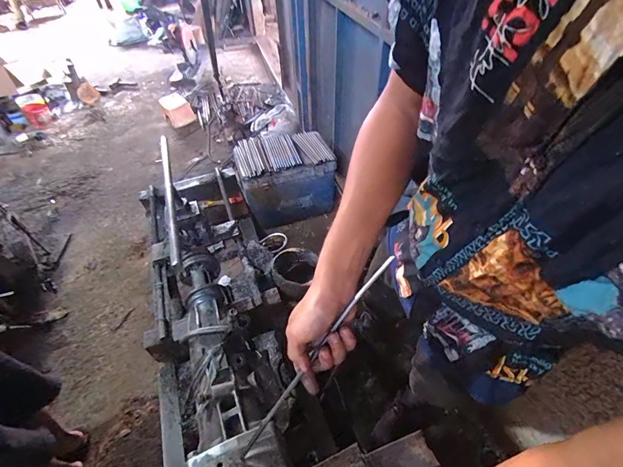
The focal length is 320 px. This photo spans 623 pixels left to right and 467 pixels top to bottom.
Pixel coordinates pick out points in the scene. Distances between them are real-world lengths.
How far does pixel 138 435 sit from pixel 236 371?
92.8cm

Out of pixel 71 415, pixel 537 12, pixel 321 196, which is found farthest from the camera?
pixel 321 196

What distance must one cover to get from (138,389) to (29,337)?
51.7 cm

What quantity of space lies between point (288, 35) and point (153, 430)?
7.306ft

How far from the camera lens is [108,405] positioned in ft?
4.20

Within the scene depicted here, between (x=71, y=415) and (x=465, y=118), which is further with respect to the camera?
(x=71, y=415)

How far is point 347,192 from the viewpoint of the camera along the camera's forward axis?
1.301ft

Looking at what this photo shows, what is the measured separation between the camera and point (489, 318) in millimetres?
386

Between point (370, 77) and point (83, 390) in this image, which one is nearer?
point (83, 390)

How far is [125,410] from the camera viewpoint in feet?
4.03

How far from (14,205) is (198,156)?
1205 mm

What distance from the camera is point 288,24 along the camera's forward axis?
82.49 inches

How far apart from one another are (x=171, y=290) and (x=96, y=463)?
2.609 feet

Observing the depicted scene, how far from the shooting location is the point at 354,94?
5.229ft

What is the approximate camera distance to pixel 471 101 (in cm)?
23.2

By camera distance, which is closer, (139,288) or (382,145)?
(382,145)

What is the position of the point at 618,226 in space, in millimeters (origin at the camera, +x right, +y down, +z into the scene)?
(179, -4, 189)

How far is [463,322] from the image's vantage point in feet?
1.45

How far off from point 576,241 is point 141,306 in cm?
166.4

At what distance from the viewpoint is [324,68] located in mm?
1874

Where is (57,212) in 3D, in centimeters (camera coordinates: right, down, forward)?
(-161.5, -13.2, 206.8)

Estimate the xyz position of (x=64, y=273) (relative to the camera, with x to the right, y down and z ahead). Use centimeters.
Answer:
(-131.4, 21.3, 172.6)

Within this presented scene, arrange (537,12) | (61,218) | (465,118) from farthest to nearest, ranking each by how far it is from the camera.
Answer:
(61,218)
(465,118)
(537,12)
